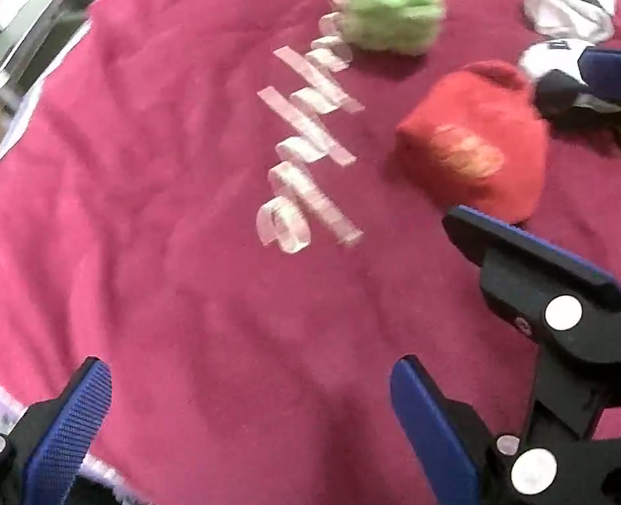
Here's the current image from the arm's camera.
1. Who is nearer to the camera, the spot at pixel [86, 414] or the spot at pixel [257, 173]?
The spot at pixel [86, 414].
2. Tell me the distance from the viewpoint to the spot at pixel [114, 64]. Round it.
24 centimetres.
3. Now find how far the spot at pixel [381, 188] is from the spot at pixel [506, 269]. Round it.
13 centimetres.
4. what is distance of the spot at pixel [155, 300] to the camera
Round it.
19 centimetres.
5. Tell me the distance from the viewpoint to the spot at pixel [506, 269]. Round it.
8 centimetres.
